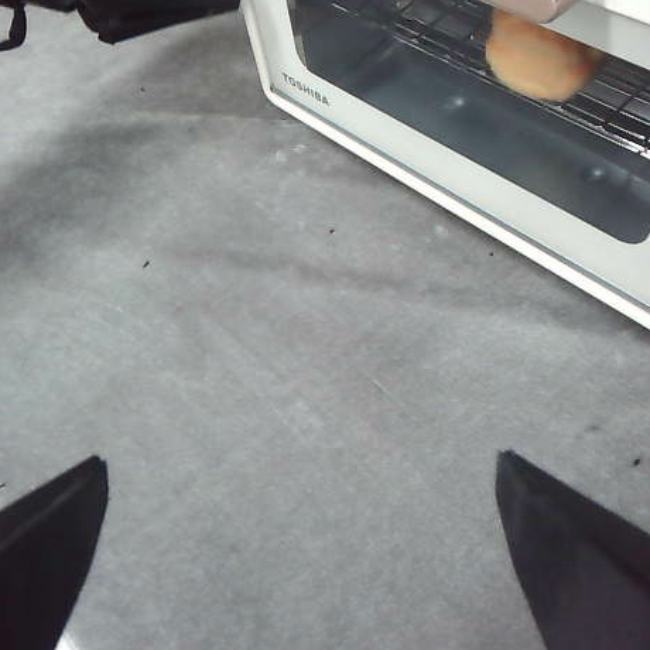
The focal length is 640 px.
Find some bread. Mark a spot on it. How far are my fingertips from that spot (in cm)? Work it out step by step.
Where the fingertips would meet: pixel (305, 474), depth ≈ 12.3 cm
Bread: pixel (539, 62), depth ≈ 28.2 cm
Ahead = object depth - fingertip depth = 28.2 - 12.3 = 15.9 cm
Right of the fingertips ≈ 10.4 cm
Down from the fingertips ≈ -14.4 cm
Distance = √(ahead² + right² + down²) = √(15.9² + 10.4² + (-14.4)²) = 23.8 cm
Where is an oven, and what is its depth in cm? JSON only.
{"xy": [608, 181], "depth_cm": 36.2}
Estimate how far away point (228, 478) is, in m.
0.33
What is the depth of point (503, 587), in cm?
28.8
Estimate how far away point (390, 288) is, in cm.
37.8
